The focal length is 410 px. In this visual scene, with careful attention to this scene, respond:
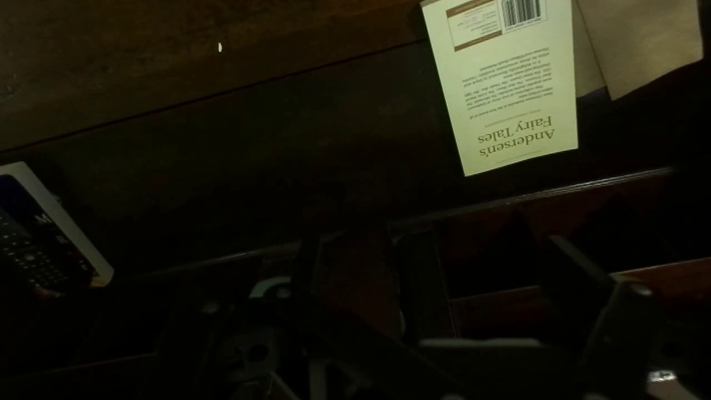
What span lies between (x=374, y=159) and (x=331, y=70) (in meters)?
0.12

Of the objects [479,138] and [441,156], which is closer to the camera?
[479,138]

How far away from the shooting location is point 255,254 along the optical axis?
1.913 feet

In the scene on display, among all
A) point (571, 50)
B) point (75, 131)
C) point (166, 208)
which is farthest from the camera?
point (166, 208)

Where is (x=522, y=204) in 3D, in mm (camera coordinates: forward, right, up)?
(527, 212, -2)

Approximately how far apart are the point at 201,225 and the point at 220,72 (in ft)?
0.72

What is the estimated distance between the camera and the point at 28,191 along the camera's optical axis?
19.34 inches

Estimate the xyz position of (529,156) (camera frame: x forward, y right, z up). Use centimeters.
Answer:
(46.2, 19.3, 5.2)

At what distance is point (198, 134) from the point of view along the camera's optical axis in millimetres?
478

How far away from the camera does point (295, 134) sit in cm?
47.8

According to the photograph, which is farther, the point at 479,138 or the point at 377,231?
the point at 377,231

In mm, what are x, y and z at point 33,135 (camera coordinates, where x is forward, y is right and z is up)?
(480, -382, 79)

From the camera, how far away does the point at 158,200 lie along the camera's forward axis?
1.749ft

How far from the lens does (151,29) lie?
1.350ft

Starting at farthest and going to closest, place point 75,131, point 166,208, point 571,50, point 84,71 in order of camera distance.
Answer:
point 166,208
point 75,131
point 84,71
point 571,50

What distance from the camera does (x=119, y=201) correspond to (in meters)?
0.53

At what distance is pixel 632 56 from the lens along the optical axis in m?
0.41

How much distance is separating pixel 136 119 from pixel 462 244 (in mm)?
442

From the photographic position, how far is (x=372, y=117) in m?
0.47

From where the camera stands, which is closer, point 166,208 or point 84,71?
point 84,71

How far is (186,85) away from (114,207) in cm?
21.2

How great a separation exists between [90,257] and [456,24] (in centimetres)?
54.6

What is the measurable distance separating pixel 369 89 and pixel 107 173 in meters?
0.34
